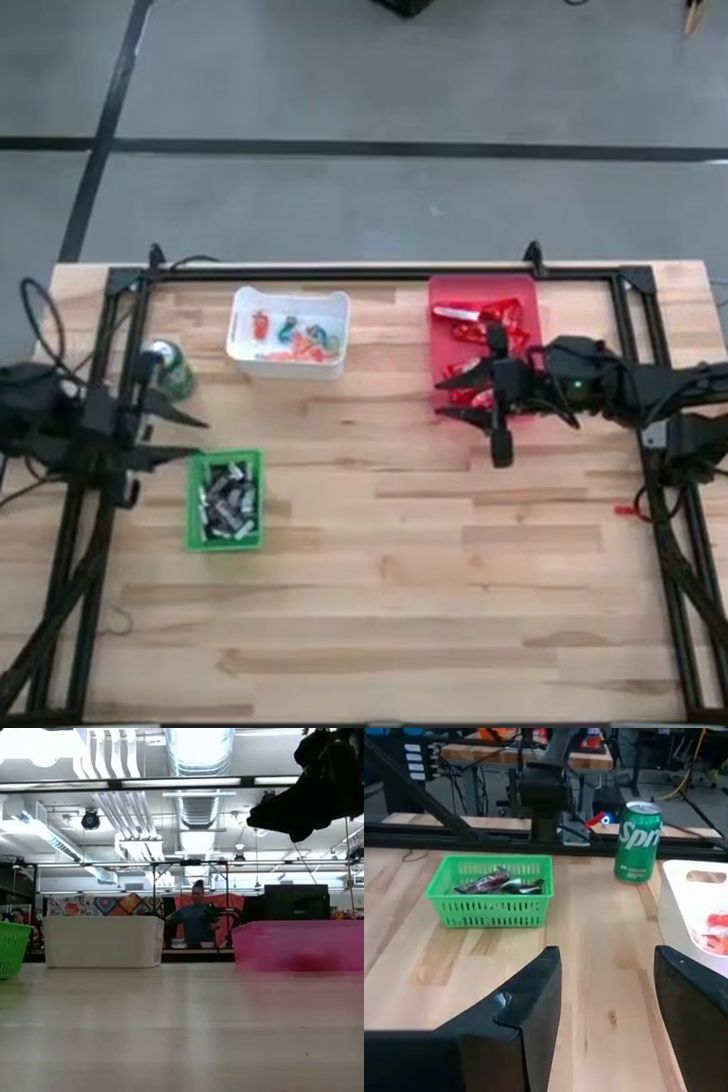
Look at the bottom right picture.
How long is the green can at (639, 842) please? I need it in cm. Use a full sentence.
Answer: The maximum extent of the green can at (639, 842) is roughly 12.7 cm.
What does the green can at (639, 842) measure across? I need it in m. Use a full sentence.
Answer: In reality, the green can at (639, 842) is 0.059 m wide.
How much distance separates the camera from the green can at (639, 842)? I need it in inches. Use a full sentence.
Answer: The distance from the camera to the green can at (639, 842) is 19.7 in.
